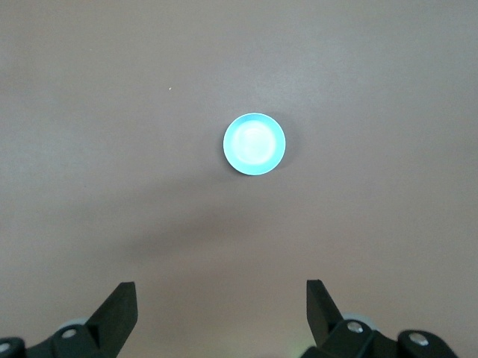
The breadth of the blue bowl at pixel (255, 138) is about 4.9 inches.
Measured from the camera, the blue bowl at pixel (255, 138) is 23.5 inches away.
